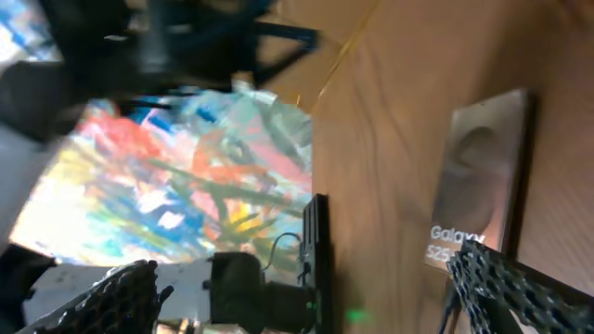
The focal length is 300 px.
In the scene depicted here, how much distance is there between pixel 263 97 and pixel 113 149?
1.909 feet

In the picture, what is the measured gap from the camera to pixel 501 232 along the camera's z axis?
22.4cm

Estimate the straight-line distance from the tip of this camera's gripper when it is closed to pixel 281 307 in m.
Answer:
0.341

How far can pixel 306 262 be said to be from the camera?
1.558ft

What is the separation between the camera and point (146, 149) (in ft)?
3.385

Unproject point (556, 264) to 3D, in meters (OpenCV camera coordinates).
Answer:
(0.170, 0.064, 0.193)

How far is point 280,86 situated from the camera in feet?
2.654

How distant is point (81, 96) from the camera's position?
264 millimetres

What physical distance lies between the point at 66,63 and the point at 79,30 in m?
0.031

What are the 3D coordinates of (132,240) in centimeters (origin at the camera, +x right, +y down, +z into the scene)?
(-79.0, 36.7, 146.3)

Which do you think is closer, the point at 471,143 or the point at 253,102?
the point at 471,143

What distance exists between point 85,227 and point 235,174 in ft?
2.836

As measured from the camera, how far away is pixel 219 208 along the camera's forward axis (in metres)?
1.244

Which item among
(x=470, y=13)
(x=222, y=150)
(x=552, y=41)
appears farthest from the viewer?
(x=222, y=150)

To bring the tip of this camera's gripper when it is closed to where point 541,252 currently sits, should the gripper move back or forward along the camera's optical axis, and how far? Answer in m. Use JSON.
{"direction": "forward", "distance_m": 0.108}

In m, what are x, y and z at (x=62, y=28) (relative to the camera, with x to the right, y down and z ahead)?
(-0.191, -0.113, 0.246)

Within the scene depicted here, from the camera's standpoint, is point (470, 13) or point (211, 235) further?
point (211, 235)

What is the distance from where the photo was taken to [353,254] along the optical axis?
0.417 metres

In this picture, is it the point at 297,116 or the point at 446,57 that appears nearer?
the point at 446,57

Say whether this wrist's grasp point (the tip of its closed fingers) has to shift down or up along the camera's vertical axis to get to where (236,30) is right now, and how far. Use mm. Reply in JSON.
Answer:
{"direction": "up", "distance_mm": 123}

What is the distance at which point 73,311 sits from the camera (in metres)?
0.065

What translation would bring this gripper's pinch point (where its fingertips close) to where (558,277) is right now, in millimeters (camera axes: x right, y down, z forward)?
(168, 37, 95)

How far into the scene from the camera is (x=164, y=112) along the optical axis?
0.918m

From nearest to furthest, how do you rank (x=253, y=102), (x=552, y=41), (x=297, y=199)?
(x=552, y=41)
(x=253, y=102)
(x=297, y=199)

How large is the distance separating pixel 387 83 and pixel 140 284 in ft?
1.550

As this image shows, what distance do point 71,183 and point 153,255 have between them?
56.0 centimetres

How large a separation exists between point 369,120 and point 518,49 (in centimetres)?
24.2
